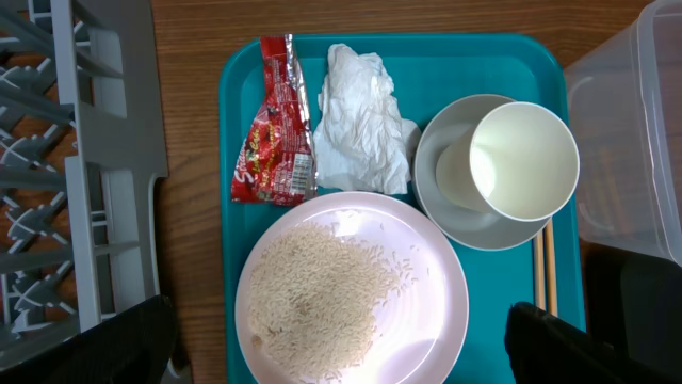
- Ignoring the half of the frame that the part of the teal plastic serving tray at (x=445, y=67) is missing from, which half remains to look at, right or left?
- Right
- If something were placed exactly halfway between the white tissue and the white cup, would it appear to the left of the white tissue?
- No
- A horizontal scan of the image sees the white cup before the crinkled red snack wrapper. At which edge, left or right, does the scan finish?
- Left
